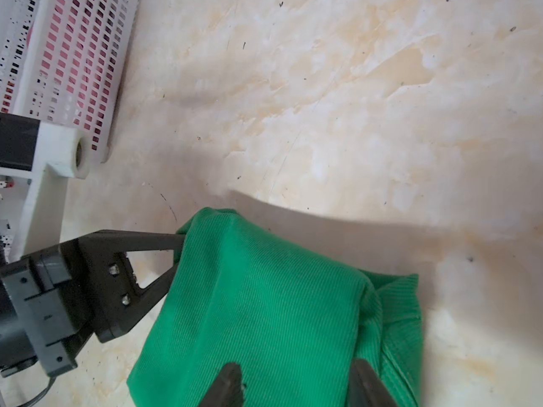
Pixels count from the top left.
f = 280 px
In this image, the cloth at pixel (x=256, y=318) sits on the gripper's left.
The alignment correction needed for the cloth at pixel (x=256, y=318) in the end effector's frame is 2.0 centimetres to the left and 3.3 centimetres down.
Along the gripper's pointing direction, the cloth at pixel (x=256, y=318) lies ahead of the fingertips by 6.2 centimetres.
